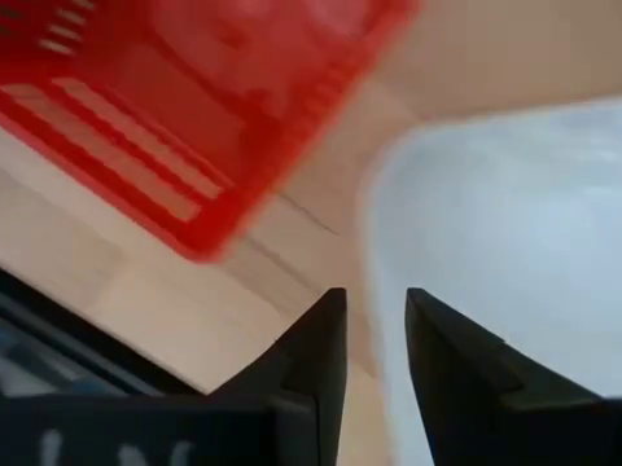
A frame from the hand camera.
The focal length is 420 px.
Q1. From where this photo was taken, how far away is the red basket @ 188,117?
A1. Looks like 191 mm.

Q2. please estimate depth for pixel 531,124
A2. 179 mm.

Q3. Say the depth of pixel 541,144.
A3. I'd estimate 180 mm.

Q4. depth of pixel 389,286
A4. 203 mm.

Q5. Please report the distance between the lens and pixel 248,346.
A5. Around 217 mm.

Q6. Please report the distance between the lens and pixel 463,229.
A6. 192 mm from the camera.

